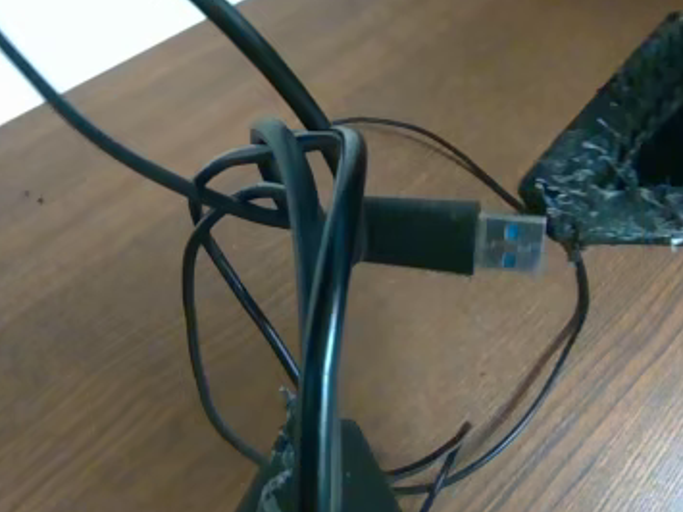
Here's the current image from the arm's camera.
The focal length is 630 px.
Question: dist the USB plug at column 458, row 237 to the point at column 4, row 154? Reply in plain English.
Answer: Approximately 15.5 in.

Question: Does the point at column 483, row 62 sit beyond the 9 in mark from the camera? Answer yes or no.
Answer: Yes

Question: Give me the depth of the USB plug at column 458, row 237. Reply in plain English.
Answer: Roughly 4.8 in from the viewpoint.

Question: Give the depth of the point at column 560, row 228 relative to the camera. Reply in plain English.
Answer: It's roughly 4.8 in from the lens.

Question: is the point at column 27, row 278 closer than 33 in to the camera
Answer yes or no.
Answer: Yes

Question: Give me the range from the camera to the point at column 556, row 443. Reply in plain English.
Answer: Roughly 12.7 in from the viewpoint.

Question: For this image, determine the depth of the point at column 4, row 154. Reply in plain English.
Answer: Its depth is about 16.4 in.

